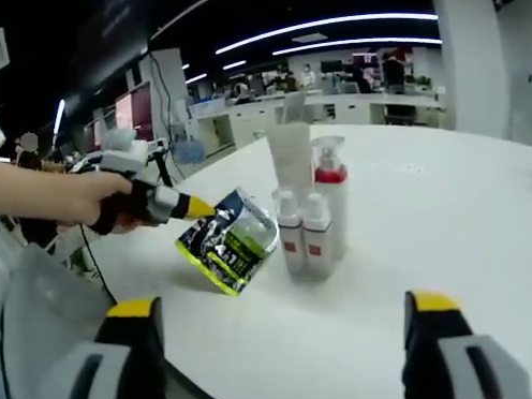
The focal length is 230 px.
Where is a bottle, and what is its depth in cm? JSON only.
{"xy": [318, 213], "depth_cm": 23.9}
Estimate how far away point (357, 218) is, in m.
0.386
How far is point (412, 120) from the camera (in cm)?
267.2
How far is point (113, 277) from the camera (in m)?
0.322
